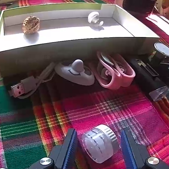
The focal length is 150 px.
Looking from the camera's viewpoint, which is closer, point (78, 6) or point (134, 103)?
point (134, 103)

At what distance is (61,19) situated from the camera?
282mm

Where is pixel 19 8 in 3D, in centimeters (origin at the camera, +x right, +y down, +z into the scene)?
(-12.2, -14.0, 23.2)

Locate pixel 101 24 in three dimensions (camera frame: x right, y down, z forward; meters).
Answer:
(0.031, -0.118, 0.276)

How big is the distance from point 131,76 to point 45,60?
0.102 m

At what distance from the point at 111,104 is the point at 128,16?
20.9 centimetres

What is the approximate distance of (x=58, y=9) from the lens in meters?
0.268

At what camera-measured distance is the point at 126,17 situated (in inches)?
11.17

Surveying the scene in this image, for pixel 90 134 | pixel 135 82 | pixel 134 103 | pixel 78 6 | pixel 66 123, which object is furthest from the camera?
pixel 78 6

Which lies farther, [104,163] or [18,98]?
[18,98]

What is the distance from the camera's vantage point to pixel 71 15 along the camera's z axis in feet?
0.942

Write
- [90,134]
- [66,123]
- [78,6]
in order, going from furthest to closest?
[78,6], [66,123], [90,134]

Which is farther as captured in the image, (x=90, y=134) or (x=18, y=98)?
(x=18, y=98)

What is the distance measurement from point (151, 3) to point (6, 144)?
0.437m

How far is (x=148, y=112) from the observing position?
0.516 feet

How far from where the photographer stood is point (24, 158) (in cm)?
10.7

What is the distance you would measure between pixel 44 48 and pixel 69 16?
16.3 centimetres

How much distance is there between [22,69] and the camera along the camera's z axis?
0.549ft

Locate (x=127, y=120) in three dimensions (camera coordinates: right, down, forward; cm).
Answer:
(4.4, 3.6, 14.6)

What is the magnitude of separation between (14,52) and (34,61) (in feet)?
0.093

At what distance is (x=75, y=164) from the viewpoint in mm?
110

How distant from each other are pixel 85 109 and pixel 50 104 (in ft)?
0.120

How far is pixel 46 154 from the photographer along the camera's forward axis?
114 mm
